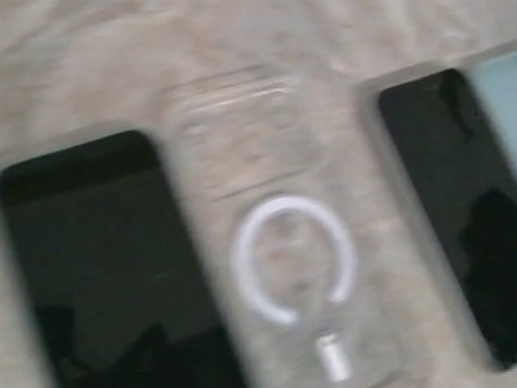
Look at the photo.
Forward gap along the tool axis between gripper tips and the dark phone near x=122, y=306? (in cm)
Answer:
Around 9 cm forward.
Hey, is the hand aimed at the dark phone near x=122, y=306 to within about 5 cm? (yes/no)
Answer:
no
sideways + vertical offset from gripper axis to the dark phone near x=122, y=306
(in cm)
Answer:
You'd move 5 cm left and 9 cm down.
